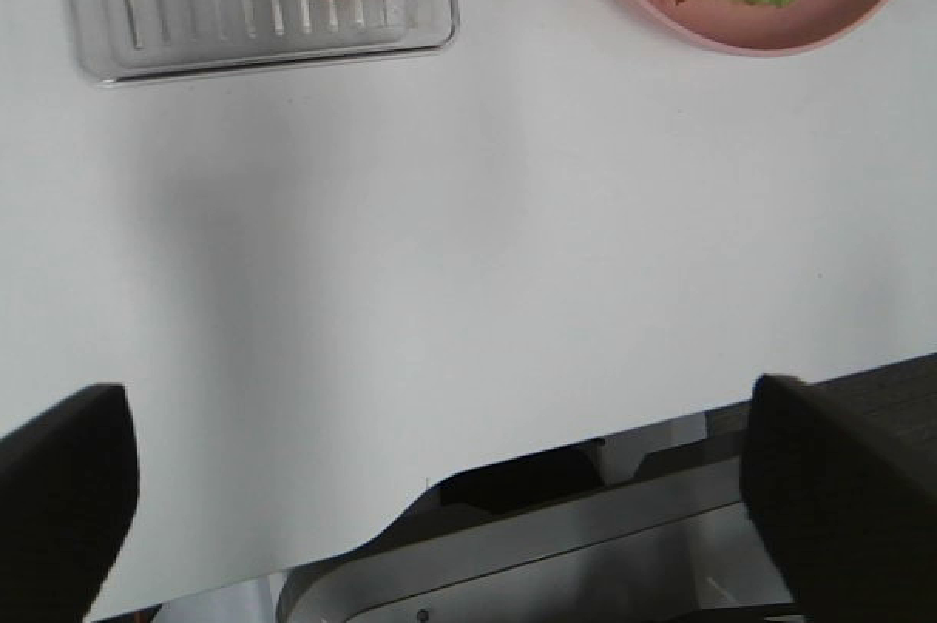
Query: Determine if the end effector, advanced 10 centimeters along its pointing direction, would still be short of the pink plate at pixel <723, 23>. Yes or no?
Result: Yes
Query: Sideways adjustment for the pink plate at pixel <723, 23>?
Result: 133 millimeters right
